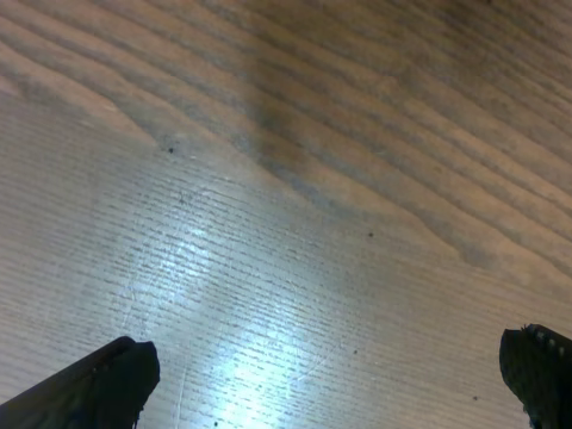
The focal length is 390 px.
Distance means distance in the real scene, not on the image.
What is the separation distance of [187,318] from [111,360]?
12.8 centimetres

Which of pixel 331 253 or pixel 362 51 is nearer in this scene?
pixel 362 51

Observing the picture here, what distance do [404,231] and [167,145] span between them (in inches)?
4.81

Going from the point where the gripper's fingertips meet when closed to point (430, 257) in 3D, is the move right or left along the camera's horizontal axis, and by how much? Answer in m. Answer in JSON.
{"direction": "right", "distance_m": 0.067}

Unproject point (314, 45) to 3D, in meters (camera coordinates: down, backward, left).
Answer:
(-0.075, -0.171, -0.013)

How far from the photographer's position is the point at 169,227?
7.68 inches

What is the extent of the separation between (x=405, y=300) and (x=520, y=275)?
65 mm

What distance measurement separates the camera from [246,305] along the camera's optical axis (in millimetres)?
206

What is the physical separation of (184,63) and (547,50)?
0.549ft

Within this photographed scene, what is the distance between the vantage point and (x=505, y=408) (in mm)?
222

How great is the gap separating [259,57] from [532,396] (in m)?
0.159

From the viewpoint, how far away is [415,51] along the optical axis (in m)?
0.171

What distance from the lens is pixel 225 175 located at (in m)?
0.188

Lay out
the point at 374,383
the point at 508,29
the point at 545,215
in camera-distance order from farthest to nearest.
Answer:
the point at 374,383
the point at 545,215
the point at 508,29

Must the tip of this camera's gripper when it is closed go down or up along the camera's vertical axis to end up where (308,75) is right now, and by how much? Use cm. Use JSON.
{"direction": "up", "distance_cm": 9.7}

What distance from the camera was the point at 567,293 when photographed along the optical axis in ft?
0.661

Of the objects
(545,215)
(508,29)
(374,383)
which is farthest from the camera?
(374,383)

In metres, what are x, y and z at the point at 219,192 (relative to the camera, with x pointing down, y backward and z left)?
(-0.011, -0.190, 0.031)

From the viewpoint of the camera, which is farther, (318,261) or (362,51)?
(318,261)

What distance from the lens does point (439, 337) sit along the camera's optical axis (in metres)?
0.209

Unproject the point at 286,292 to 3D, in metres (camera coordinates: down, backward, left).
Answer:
(0.041, -0.203, -0.001)

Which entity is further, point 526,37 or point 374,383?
point 374,383

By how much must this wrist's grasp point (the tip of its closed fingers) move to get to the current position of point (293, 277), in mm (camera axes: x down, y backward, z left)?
(-2, -106, 5)

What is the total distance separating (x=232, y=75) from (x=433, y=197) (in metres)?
0.112

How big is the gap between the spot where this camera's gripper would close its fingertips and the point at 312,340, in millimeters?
121

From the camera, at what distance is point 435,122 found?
0.586 ft

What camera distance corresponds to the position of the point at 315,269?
0.200 m
